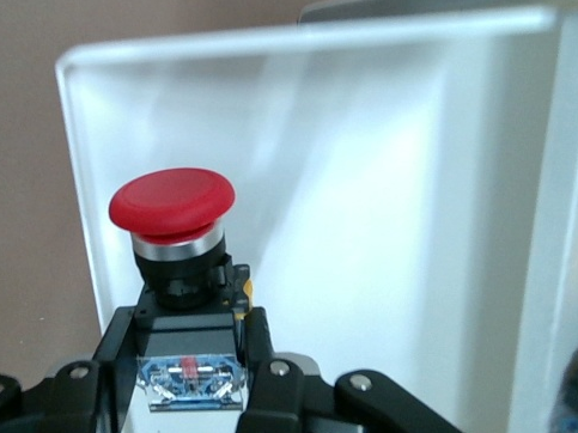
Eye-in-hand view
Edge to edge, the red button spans 4 cm.
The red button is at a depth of 13 cm.
